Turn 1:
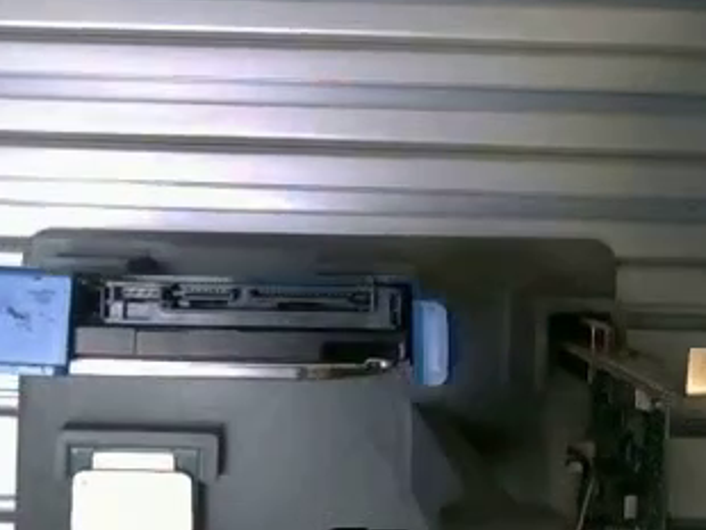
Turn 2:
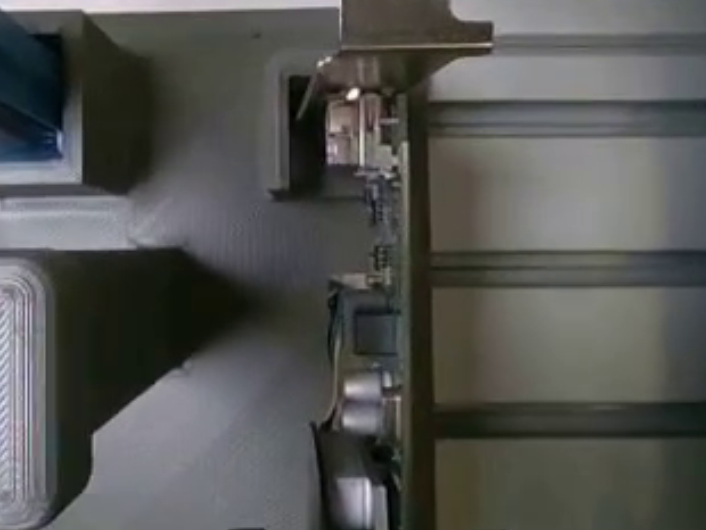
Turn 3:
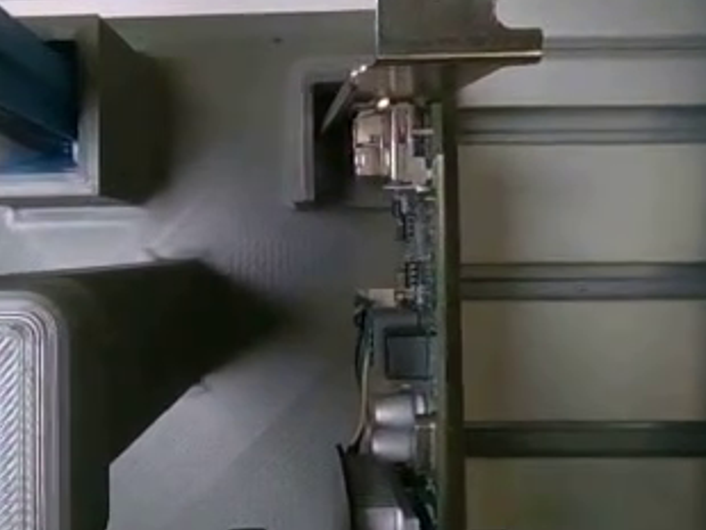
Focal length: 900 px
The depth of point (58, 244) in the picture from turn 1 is 328 mm.
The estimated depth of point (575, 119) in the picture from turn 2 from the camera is 239 mm.
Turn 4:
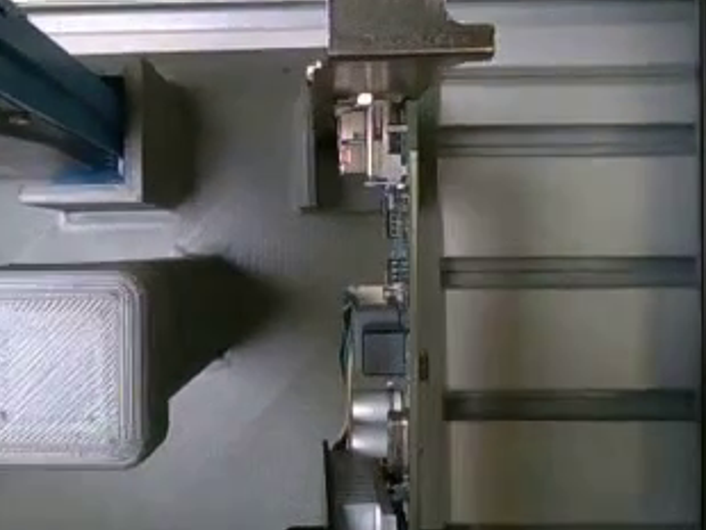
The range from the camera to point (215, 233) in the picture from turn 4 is 265 mm.
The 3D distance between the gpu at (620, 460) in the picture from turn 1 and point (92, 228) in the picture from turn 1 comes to 200 mm.
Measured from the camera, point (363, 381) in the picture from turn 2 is 160 mm away.
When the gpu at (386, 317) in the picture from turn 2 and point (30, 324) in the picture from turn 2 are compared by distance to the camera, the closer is point (30, 324) in the picture from turn 2.
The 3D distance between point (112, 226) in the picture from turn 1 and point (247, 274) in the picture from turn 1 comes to 54 mm.
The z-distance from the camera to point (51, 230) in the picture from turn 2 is 228 mm.
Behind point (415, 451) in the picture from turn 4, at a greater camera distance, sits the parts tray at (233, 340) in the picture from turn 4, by 135 mm.
